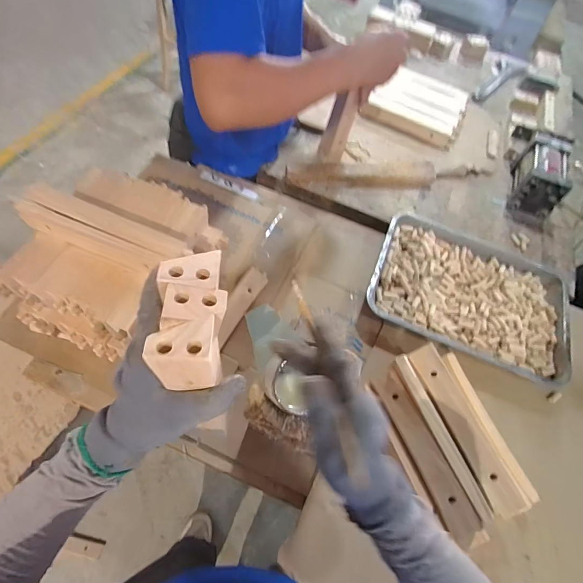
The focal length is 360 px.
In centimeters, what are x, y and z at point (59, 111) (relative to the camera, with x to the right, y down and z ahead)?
(-136.9, -104.8, 214.3)

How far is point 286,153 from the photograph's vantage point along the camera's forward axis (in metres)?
0.93

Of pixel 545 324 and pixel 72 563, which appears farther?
pixel 72 563

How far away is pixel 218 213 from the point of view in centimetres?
81.6

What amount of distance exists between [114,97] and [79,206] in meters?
2.23

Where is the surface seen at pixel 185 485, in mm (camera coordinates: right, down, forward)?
(-361, 663, 1165)

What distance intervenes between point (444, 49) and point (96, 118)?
1.86 meters

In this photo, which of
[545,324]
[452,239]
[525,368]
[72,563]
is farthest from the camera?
[72,563]

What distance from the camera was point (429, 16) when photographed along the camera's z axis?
211.6cm

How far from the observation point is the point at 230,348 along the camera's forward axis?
2.088 ft

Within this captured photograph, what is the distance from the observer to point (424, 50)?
135.8 cm

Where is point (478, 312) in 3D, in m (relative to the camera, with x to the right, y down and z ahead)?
(0.378, 0.047, 0.751)

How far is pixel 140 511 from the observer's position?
109.6cm

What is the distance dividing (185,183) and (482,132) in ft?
2.87

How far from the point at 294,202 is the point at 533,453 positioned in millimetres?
698

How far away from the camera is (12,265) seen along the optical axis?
0.51 m

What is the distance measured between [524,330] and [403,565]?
0.60 m

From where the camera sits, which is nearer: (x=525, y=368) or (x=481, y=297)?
(x=525, y=368)

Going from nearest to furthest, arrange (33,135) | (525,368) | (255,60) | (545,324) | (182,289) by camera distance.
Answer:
(182,289) < (255,60) < (525,368) < (545,324) < (33,135)

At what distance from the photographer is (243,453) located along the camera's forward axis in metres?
0.55

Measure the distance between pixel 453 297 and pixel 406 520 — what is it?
580 mm

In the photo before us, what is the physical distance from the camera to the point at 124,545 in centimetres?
103.6

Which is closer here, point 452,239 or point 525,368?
point 525,368
